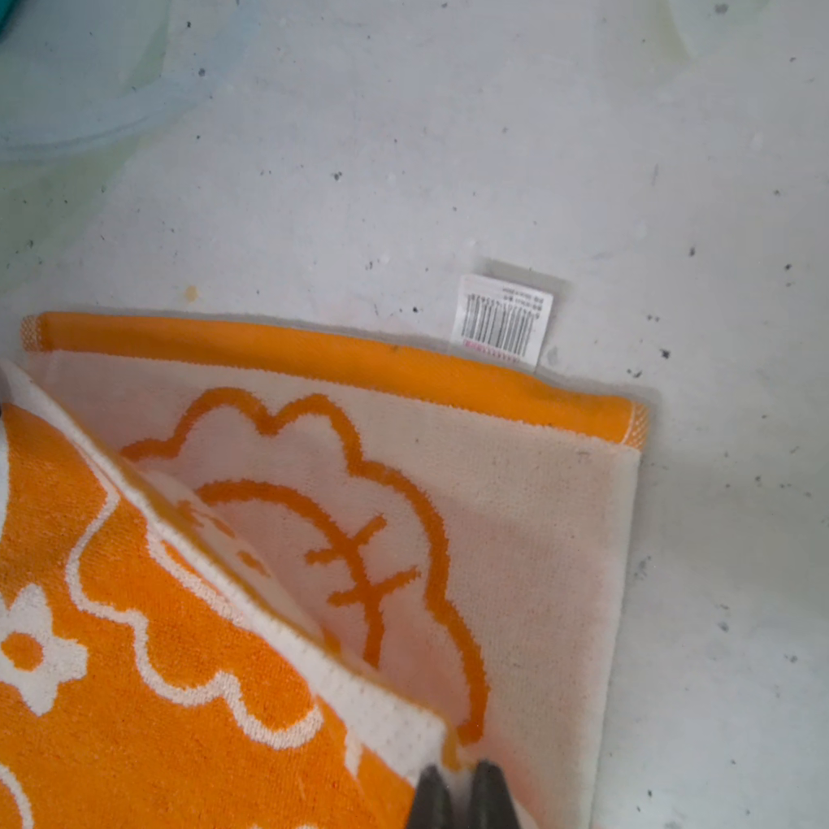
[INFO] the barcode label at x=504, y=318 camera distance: 0.175 metres
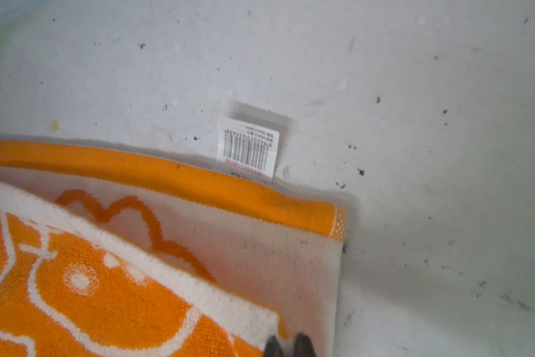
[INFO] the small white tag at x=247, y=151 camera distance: 0.136 metres
